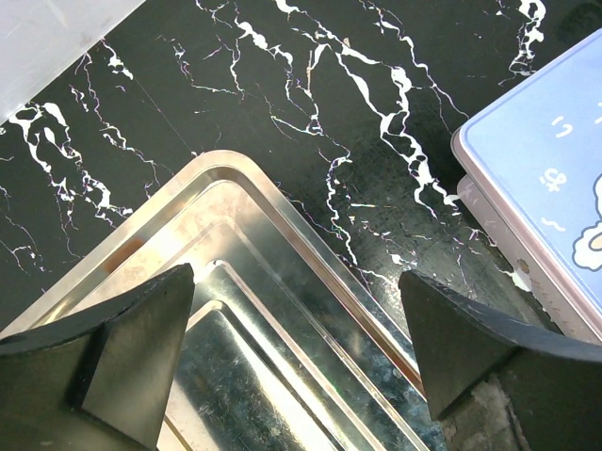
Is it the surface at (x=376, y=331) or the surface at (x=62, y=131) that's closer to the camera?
The surface at (x=376, y=331).
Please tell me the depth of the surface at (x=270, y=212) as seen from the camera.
266 millimeters.
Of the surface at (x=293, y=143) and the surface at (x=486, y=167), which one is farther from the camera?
The surface at (x=293, y=143).
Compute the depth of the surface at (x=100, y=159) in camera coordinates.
288 millimeters.
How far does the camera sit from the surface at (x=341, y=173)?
269 millimeters.
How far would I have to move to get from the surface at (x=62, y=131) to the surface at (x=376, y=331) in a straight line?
288 millimeters.
